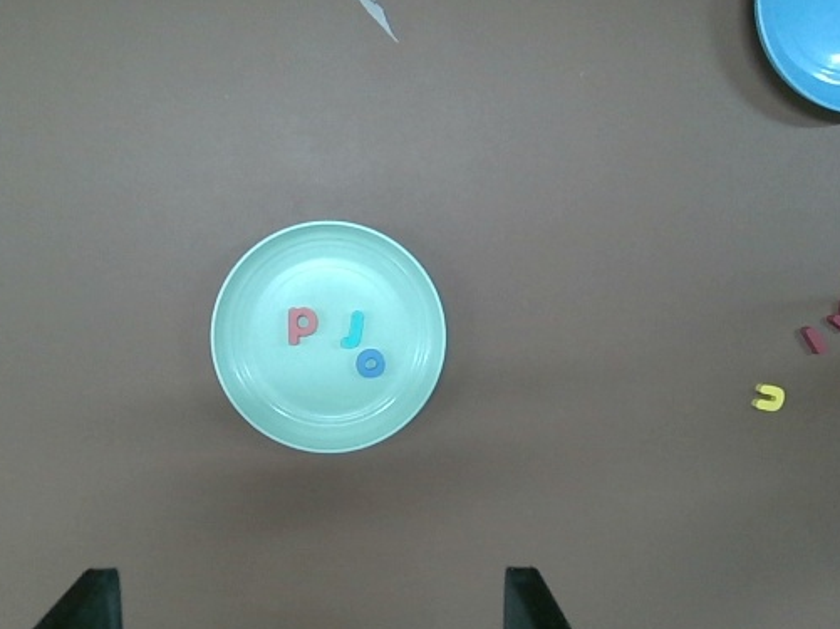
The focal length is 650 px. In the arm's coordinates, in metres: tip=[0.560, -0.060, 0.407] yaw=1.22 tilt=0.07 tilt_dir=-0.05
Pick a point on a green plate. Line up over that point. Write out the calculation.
Green plate: pixel (329, 332)
Going straight down, the gripper lands at: (334, 335)
Error right in the image ≈ -0.004 m
Error up in the image ≈ 0.003 m
Image right, in the arm's axes = (cos(yaw), sin(yaw)) = (cos(1.22), sin(1.22)) = (0.344, 0.939)
Image up, in the arm's axes = (-sin(yaw), cos(yaw)) = (-0.939, 0.344)
Move = error right * image right + error up * image up = -0.004 * (0.344, 0.939) + 0.003 * (-0.939, 0.344) = (-0.004, -0.003) m
Goal = tip + move = (0.560, -0.060) + (-0.004, -0.003) = (0.556, -0.063) m
Distance to move = sqrt((-0.004)^2 + (-0.003)^2) = 0.005 m
Lined up before moving (within 0.02 m)? 0.005 < 0.02, so yes
